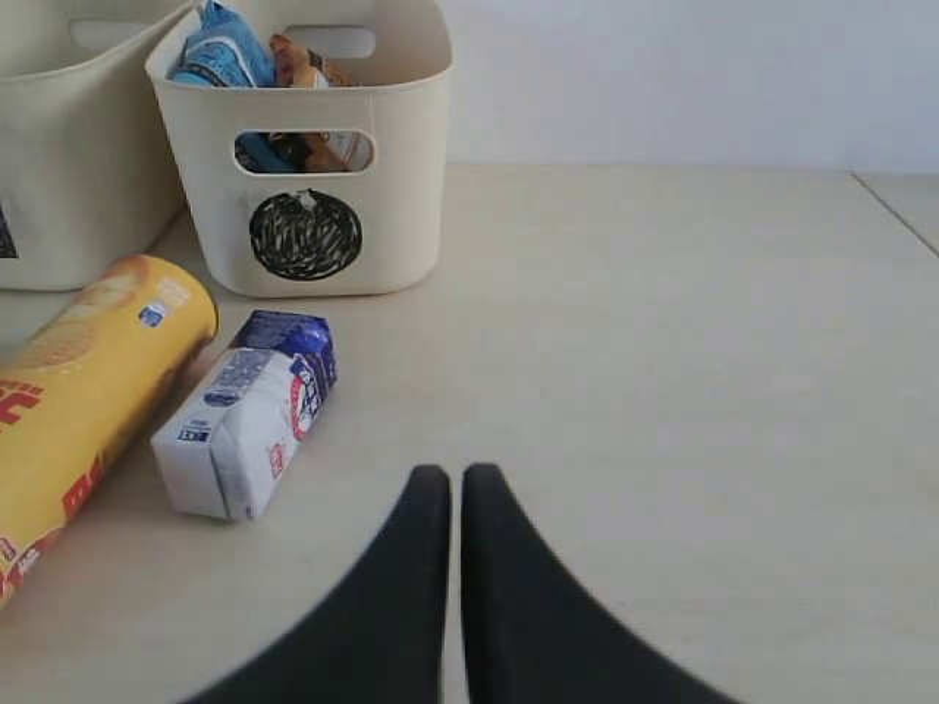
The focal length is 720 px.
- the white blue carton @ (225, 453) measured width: 0.054 m
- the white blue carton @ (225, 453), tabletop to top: 0.050 m
